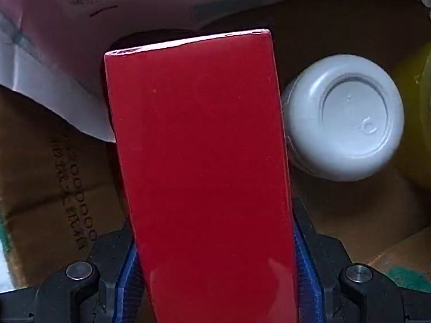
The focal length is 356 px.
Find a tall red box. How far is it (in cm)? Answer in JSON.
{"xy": [203, 190], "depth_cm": 8.4}
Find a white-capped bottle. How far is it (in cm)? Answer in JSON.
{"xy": [342, 116], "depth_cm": 13.9}
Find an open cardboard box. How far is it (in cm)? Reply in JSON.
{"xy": [31, 167], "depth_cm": 9.7}
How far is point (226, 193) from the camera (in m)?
0.084
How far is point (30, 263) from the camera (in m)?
0.083
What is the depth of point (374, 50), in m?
0.186
